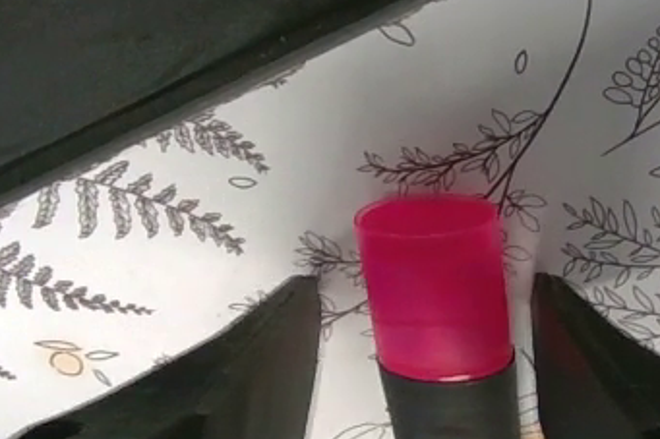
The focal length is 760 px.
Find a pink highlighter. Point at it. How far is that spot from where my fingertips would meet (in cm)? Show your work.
Where the fingertips would meet: at (423, 292), depth ≈ 14.9 cm
Pink highlighter: at (432, 248), depth ≈ 12.8 cm
Ahead = object depth - fingertip depth = 12.8 - 14.9 = -2.1 cm
Right of the fingertips ≈ 0.2 cm
Down from the fingertips ≈ -1.0 cm
Straight-line distance = √(ahead² + right² + down²) = √((-2.1)² + 0.2² + (-1.0)²) = 2.3 cm
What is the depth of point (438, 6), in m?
0.13
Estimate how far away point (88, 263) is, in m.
0.16
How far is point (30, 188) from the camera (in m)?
0.15
